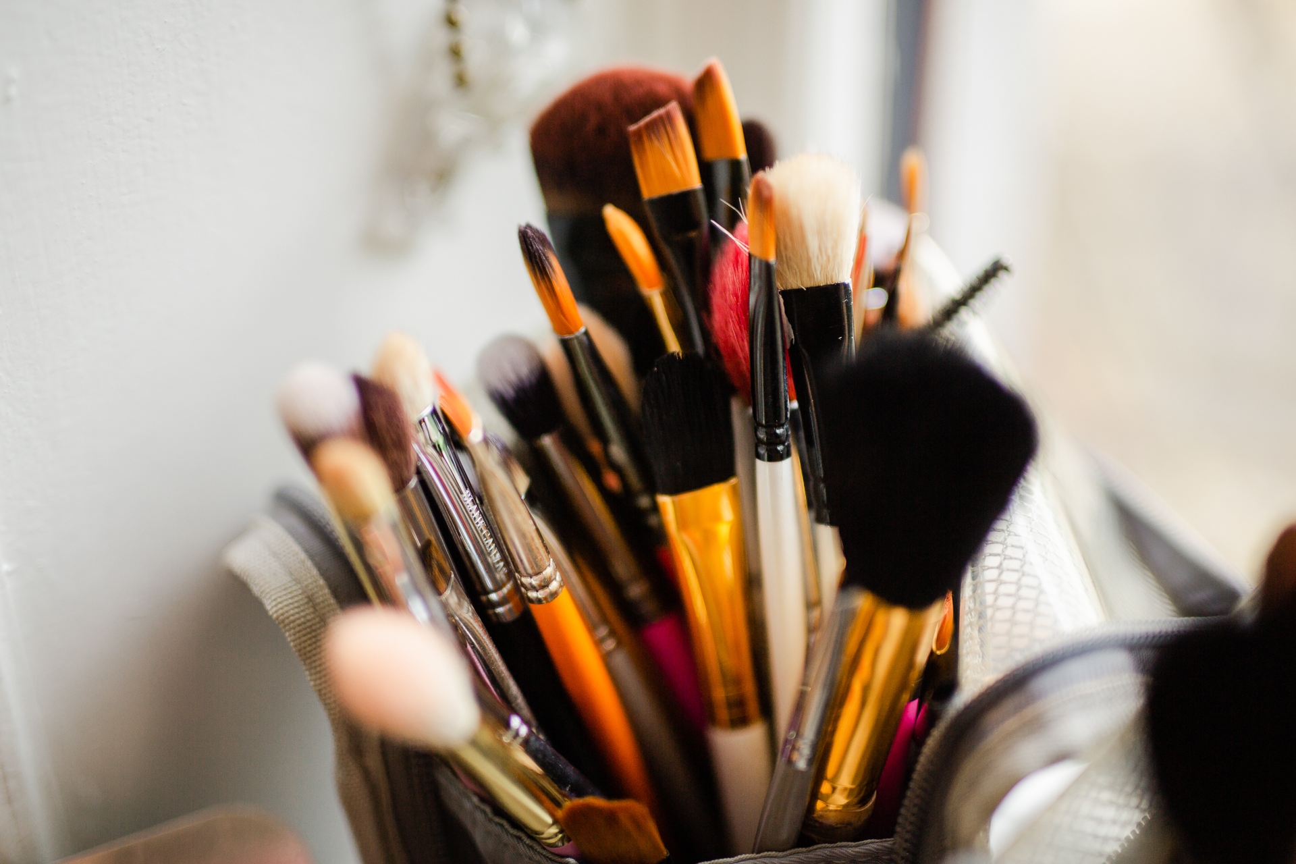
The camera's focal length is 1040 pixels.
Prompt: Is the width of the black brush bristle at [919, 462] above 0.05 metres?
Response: Nope.

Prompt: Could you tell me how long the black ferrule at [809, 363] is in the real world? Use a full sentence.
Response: Taking its longest dimension, the black ferrule at [809, 363] measures about 0.041 metres.

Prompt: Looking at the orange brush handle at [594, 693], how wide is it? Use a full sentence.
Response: From the image, the width of the orange brush handle at [594, 693] is estimated at 0.008 metres.

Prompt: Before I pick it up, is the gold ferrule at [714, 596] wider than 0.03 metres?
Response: Nope.

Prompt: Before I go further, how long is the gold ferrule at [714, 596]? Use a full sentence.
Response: The longest side of the gold ferrule at [714, 596] is approximately 0.046 metres.

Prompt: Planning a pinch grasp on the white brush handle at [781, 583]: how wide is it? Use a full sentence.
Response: The white brush handle at [781, 583] has a width of 0.008 metres.

